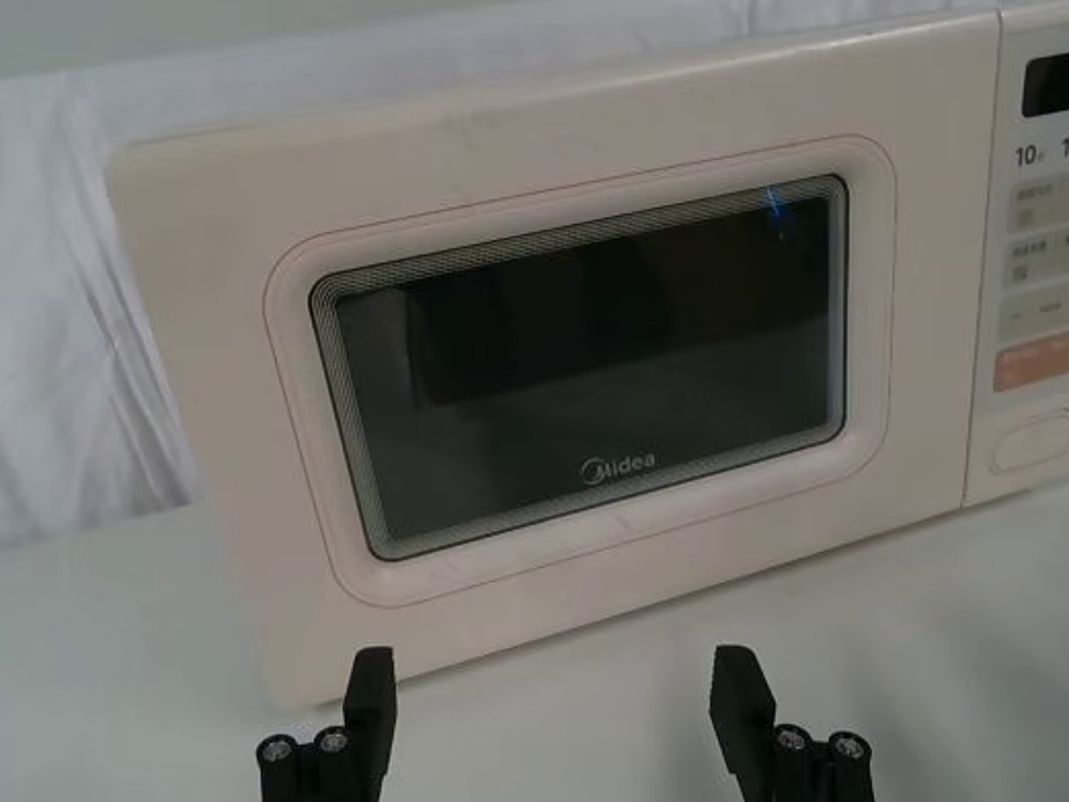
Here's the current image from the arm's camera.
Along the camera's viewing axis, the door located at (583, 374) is 33.5 centimetres out.
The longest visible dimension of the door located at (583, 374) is 22.3 centimetres.
